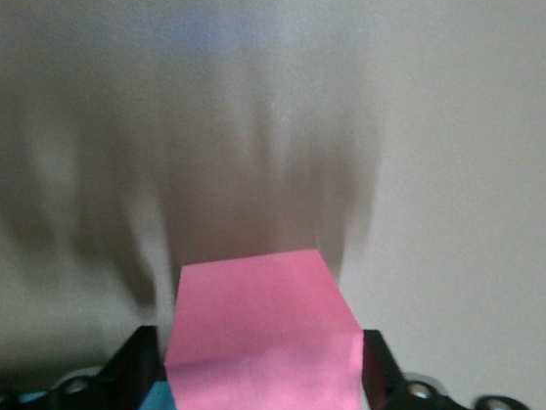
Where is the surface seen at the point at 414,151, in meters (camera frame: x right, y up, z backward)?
(0.060, 0.023, -0.158)

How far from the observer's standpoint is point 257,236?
0.161m

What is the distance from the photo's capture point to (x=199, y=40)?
0.438 feet

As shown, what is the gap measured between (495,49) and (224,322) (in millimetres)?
148

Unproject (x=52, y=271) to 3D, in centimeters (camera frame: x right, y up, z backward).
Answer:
(-8.9, -2.7, -15.4)

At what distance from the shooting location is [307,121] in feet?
0.485

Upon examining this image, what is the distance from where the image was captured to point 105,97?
0.443 ft

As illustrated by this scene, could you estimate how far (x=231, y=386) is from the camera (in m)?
0.113

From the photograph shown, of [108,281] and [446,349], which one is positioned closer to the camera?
[108,281]

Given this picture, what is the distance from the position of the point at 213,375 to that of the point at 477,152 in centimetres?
13.9

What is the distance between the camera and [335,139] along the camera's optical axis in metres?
0.152

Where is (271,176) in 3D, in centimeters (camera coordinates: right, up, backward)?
(-0.1, 1.1, -15.3)

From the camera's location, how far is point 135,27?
12.9 cm

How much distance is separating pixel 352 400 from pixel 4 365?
0.148 m

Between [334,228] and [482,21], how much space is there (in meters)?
0.101

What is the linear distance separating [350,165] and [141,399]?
120 millimetres

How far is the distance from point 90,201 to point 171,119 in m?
0.045

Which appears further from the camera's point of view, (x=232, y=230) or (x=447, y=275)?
(x=447, y=275)

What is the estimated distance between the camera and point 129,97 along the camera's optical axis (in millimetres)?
136

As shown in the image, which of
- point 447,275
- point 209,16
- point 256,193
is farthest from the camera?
point 447,275

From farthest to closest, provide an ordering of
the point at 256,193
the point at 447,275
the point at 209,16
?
1. the point at 447,275
2. the point at 256,193
3. the point at 209,16

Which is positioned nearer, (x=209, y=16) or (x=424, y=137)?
(x=209, y=16)

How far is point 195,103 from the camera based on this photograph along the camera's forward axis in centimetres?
14.0
